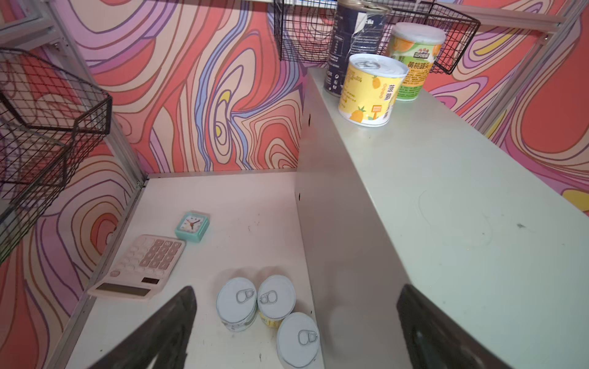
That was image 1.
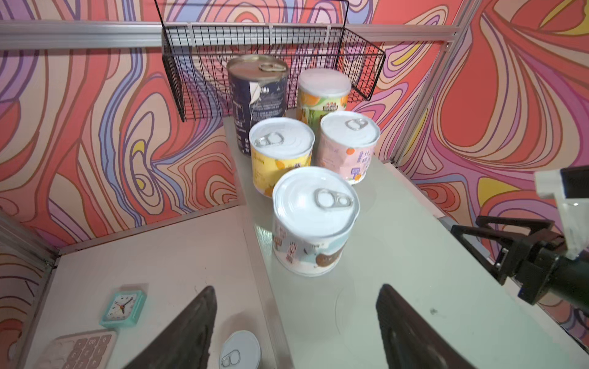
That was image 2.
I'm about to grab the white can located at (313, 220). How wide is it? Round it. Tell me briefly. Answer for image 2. 6 cm
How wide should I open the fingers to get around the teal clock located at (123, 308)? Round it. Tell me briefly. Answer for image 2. It measures about 7 cm.
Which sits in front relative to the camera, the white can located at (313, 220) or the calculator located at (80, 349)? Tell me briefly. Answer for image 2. The white can is closer.
